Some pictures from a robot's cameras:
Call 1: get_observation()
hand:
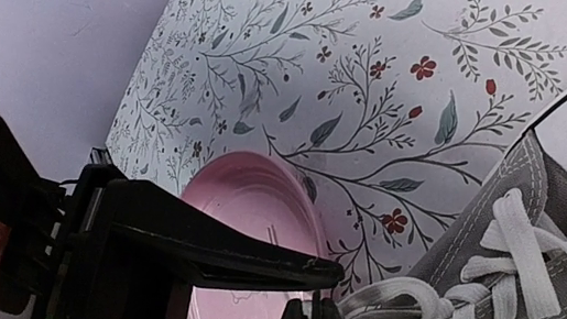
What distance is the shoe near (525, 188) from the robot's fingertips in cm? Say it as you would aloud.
Nine centimetres
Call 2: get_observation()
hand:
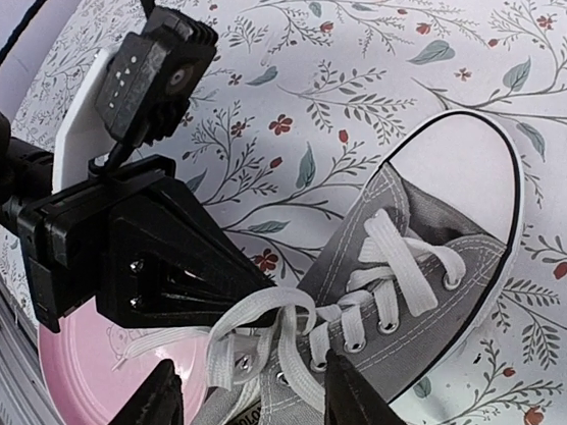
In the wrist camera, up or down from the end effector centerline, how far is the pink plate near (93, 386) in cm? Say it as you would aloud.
Down seventeen centimetres
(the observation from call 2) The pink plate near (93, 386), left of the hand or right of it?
Left
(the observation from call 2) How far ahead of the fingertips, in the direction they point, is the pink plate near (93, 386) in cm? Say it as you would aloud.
Nine centimetres
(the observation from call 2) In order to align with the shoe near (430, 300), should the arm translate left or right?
Right
